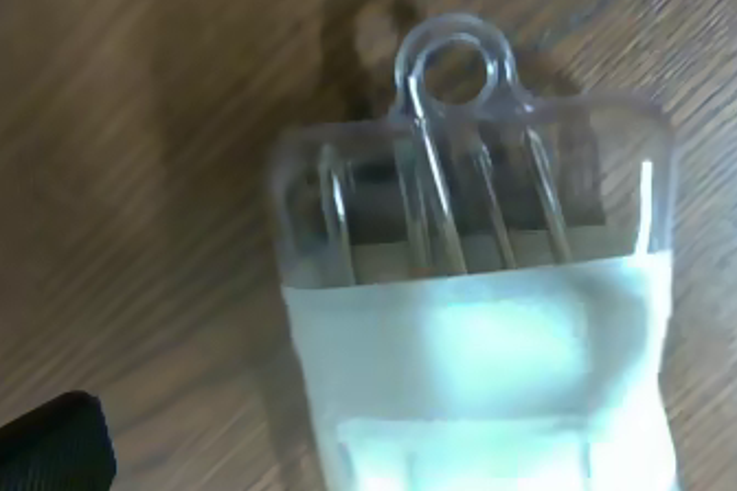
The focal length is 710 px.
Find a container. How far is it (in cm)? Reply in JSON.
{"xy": [474, 213], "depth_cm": 14.4}
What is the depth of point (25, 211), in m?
0.15
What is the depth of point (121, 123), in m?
0.14
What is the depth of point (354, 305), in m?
0.12
